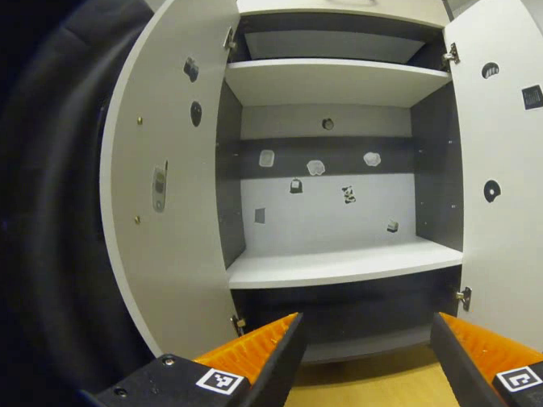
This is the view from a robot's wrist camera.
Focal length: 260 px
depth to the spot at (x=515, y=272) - 23.5 centimetres
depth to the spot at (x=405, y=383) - 38.1 centimetres
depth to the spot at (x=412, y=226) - 63.5 centimetres
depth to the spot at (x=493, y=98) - 26.7 centimetres
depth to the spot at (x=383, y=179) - 63.5 centimetres
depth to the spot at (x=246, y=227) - 67.2 centimetres
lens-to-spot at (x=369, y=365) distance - 47.7 centimetres
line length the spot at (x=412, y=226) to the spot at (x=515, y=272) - 40.6 centimetres
